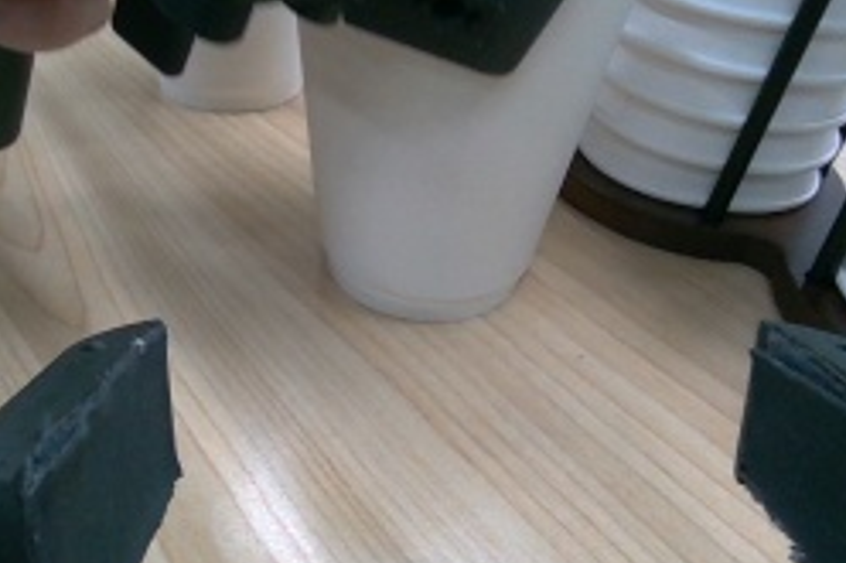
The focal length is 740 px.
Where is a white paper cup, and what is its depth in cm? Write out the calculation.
Pixel: (445, 141)
Edges: (306, 26), (579, 133)
Apparent size = sqrt((579 - 306)**2 + (133 - 26)**2) = 293 px
Actual size ~ 6.8 cm
Distance = focal length * actual size / apparent size = 740 * 6.8 / 293 = 17.2 cm
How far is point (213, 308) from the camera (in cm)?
20.5
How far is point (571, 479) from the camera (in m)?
0.170
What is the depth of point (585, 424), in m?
0.183
